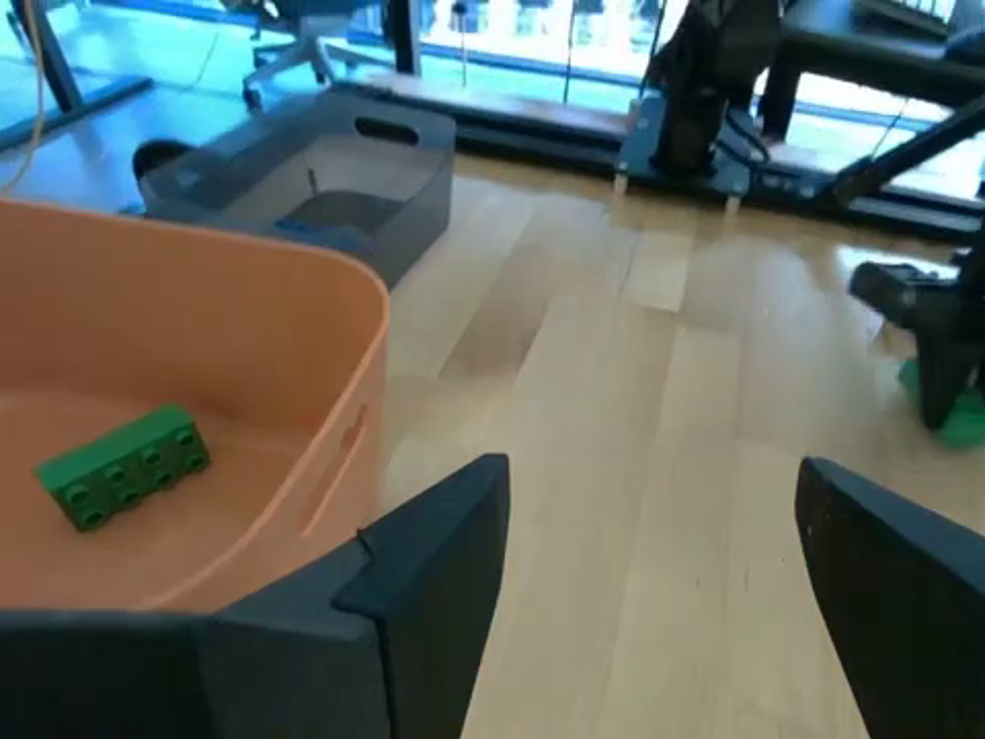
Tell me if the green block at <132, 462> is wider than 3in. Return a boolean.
false
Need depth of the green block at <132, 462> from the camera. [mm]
316mm
